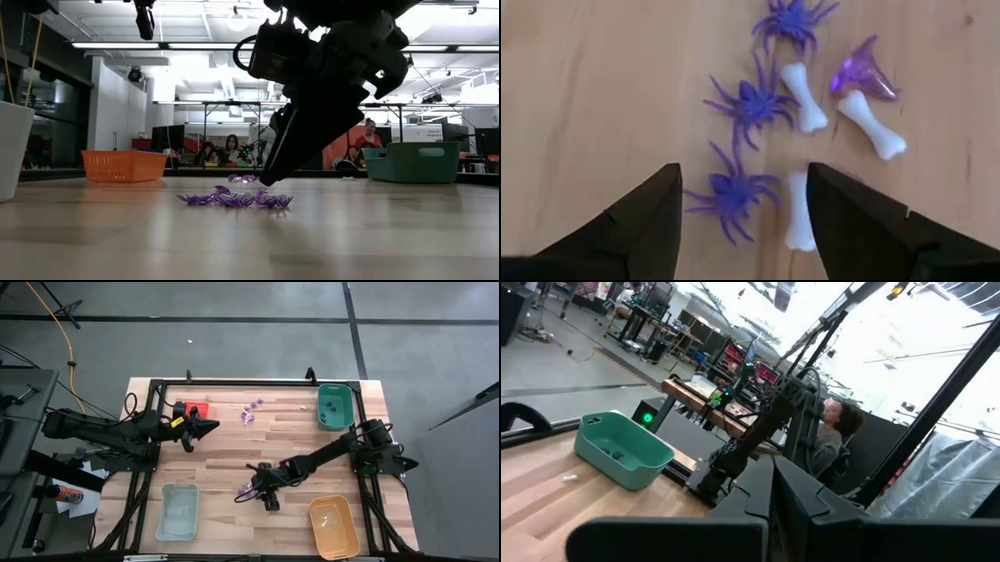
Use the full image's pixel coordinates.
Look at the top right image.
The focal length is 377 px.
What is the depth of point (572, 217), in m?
0.14
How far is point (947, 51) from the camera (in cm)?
12.9
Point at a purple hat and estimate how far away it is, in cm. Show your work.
Position in the image: (864, 76)
Opposite edges: (864, 92), (871, 36)
Apparent size = √((871 − 864)² + (92 − 36)²) = 56 px
Physical size ≈ 2.1 cm
Depth = focal length × physical size / apparent size = 377 × 2.1 / 56 = 14.1 cm
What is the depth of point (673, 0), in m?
0.15
